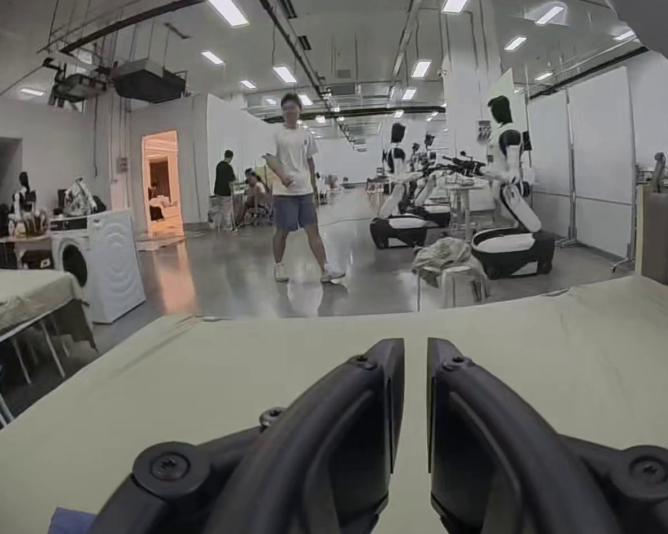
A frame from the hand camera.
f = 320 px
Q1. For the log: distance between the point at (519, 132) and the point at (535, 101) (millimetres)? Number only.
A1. 1918

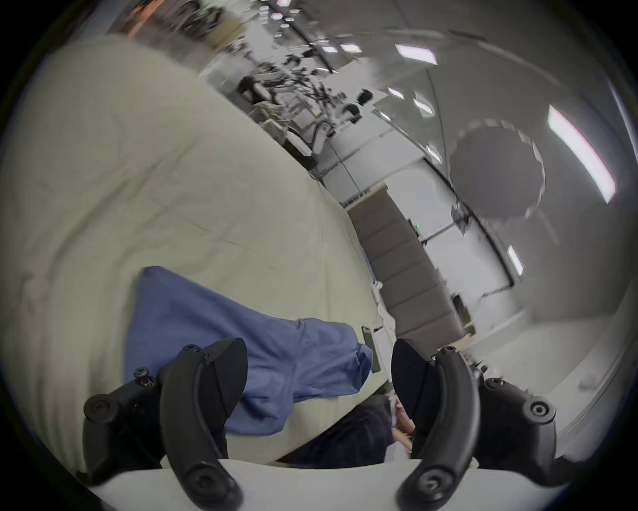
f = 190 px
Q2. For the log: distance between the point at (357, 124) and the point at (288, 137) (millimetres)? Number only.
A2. 2380

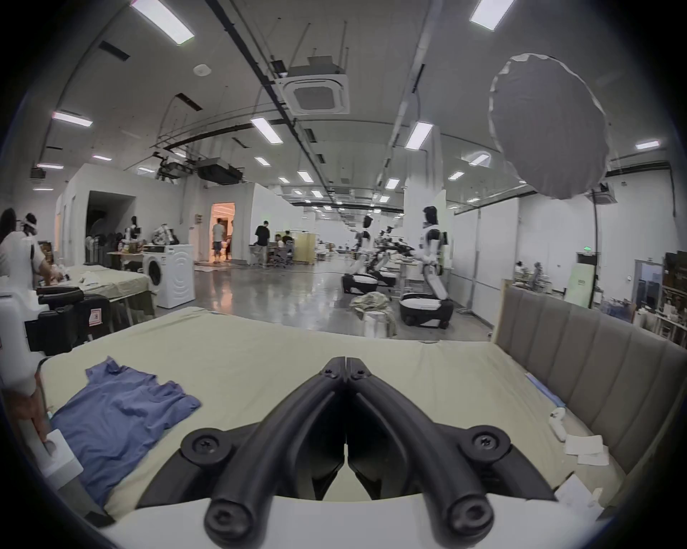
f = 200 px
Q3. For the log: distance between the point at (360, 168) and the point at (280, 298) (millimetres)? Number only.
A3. 7177

